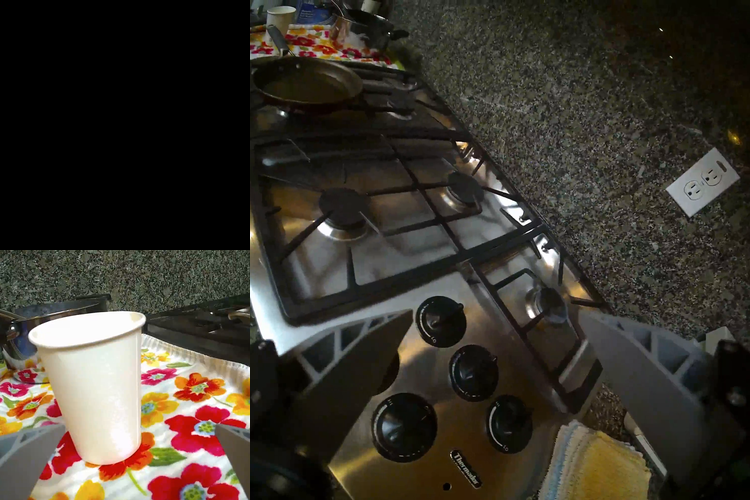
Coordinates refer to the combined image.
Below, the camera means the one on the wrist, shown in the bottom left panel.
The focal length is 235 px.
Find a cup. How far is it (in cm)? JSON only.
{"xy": [94, 387], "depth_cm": 14.8}
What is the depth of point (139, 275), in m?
0.662
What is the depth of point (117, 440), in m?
0.175
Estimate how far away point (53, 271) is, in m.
0.556
